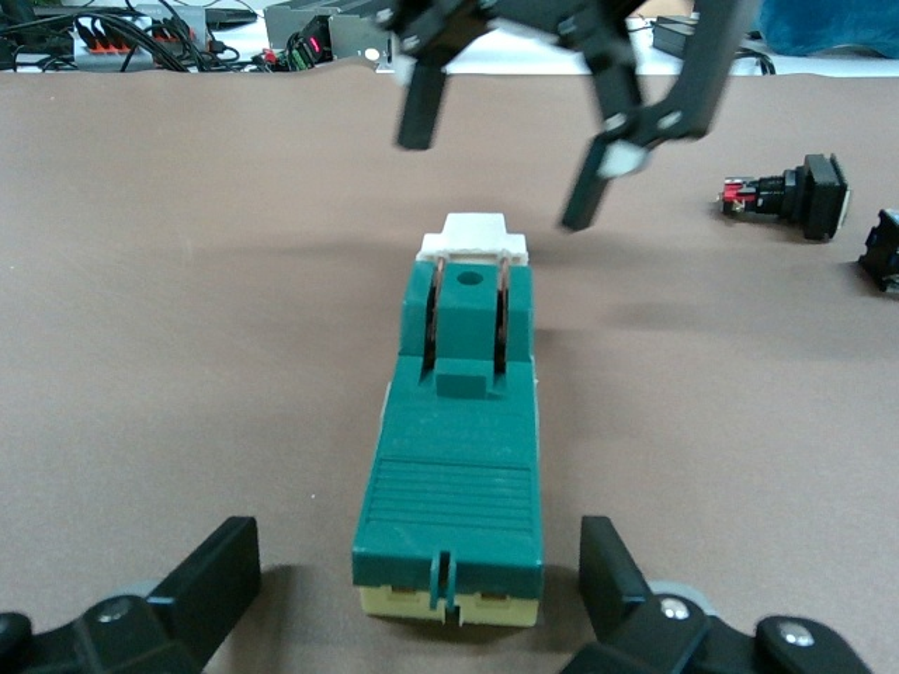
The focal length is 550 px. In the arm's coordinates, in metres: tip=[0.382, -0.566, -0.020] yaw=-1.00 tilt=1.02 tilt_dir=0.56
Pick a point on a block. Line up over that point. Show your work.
Block: at (457, 448)
Spot straight below the gripper: (419, 548)
Error right in the image ≈ 0.010 m
Error up in the image ≈ 0.003 m
Image right, in the arm's axes = (cos(yaw), sin(yaw)) = (cos(-1.00), sin(-1.00)) = (0.540, -0.841)
Image up, in the arm's axes = (-sin(yaw), cos(yaw)) = (0.841, 0.540)
Move = error right · image right + error up · image up = 0.010 · (0.540, -0.841) + 0.003 · (0.841, 0.540) = (0.008, -0.007) m
Target = tip + move = (0.382, -0.566) + (0.008, -0.007) = (0.390, -0.573) m
Distance to move = √(0.008² + (-0.007)²) = 0.011 m
Lined up to begin with (within 0.02 m)? 0.011 < 0.02, so yes
